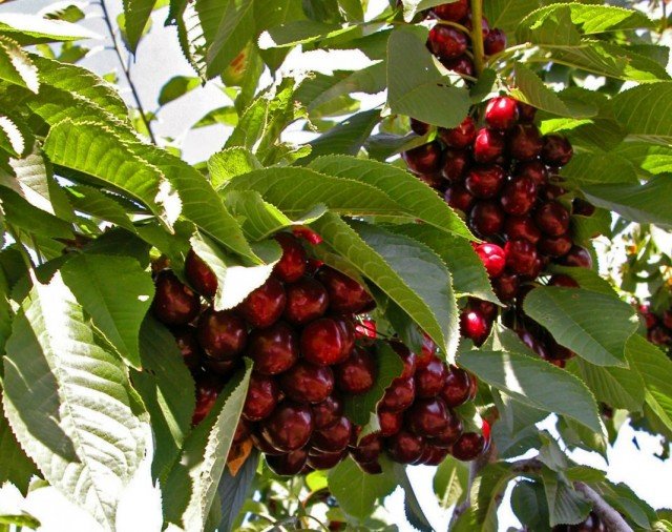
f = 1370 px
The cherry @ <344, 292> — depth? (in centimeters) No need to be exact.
Maybe 61 cm.
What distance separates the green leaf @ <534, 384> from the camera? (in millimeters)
It's about 659 mm away.
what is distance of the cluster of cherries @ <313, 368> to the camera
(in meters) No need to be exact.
Close to 0.61 m.
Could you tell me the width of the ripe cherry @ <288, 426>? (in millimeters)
Approximately 24 mm.
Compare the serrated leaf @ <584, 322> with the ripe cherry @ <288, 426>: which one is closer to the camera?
Closer: the ripe cherry
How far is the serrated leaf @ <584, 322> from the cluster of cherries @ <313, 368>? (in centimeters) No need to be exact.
About 21 cm.
